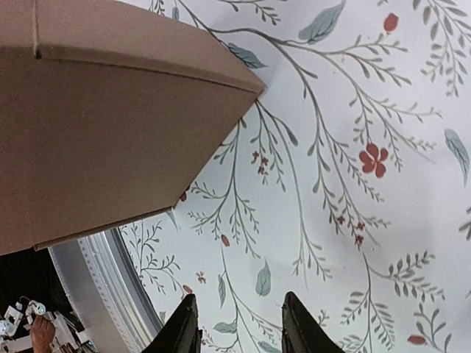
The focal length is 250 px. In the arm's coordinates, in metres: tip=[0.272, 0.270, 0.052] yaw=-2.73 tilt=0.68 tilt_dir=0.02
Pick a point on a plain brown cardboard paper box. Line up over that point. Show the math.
Plain brown cardboard paper box: pixel (121, 97)
Going straight down, the gripper lands at: (289, 257)
Gap right in the picture ≈ -0.024 m
Gap up in the picture ≈ 0.082 m
Picture right, in the arm's axes = (cos(yaw), sin(yaw)) = (cos(-2.73), sin(-2.73)) = (-0.916, -0.400)
Picture up, in the arm's axes = (-sin(yaw), cos(yaw)) = (0.400, -0.916)
Move = gap right × picture right + gap up × picture up = -0.024 × (-0.916, -0.400) + 0.082 × (0.400, -0.916) = (0.055, -0.066) m
Goal = tip + move = (0.272, 0.270) + (0.055, -0.066) = (0.327, 0.204) m
Distance to move = √(0.055² + (-0.066)²) = 0.086 m
Lined up before the move (within 0.02 m)? 0.086 ≥ 0.02, so no
